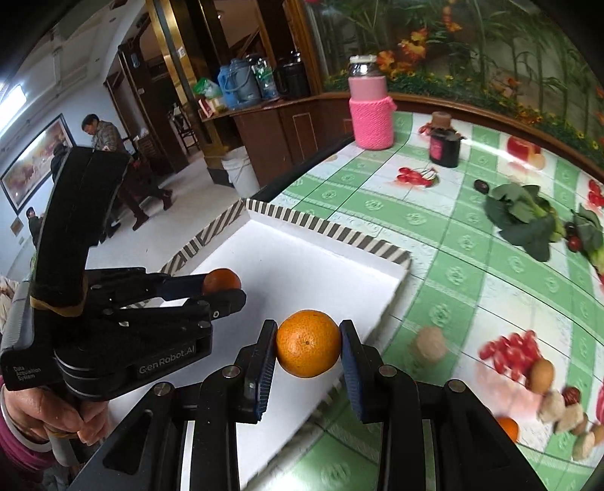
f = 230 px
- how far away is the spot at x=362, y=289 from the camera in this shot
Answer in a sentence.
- From the lens, the spot at x=362, y=289 is about 20.6 centimeters away.
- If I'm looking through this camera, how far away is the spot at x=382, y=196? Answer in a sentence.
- The photo places the spot at x=382, y=196 at a depth of 29.1 centimeters.
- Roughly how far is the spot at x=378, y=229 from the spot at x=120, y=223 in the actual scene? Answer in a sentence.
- The actual distance between the spot at x=378, y=229 and the spot at x=120, y=223 is close to 344.4 centimeters.
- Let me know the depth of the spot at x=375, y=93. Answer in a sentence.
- The distance between the lens and the spot at x=375, y=93 is 30.3 centimeters.
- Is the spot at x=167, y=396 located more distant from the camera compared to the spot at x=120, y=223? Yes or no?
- No.
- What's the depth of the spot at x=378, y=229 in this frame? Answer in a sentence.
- The distance from the camera to the spot at x=378, y=229 is 25.3 centimeters.
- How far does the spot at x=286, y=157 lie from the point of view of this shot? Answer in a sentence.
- In this image, the depth of the spot at x=286, y=157 is roughly 136.7 centimeters.
